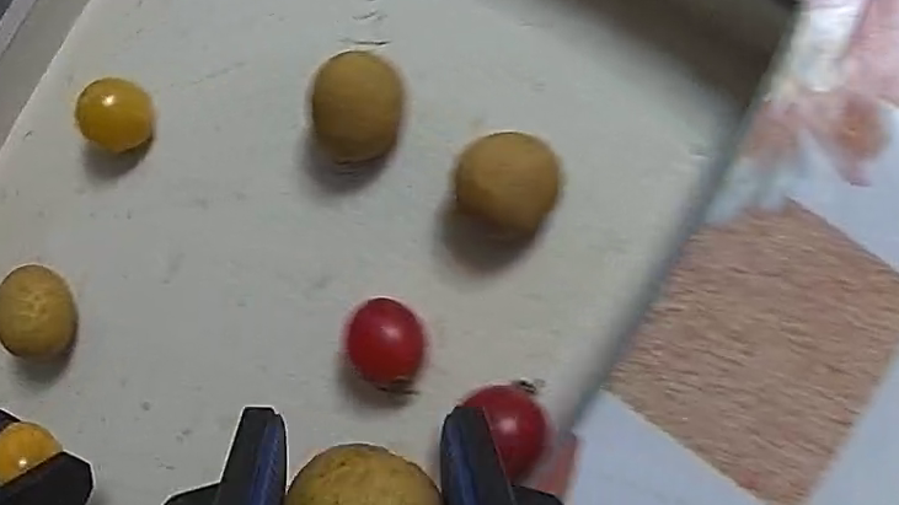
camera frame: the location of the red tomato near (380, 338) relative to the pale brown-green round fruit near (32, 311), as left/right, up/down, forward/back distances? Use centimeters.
10 to the right, then 0 down, then 3 back
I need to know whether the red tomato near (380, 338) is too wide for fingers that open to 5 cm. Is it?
no
